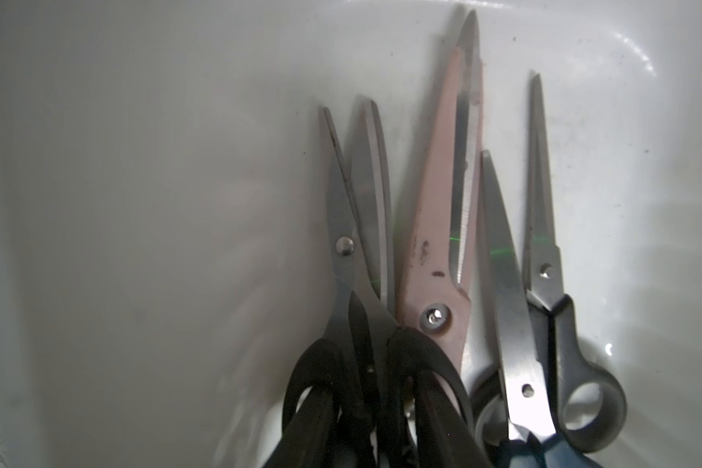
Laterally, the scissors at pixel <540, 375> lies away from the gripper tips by 62 mm right.
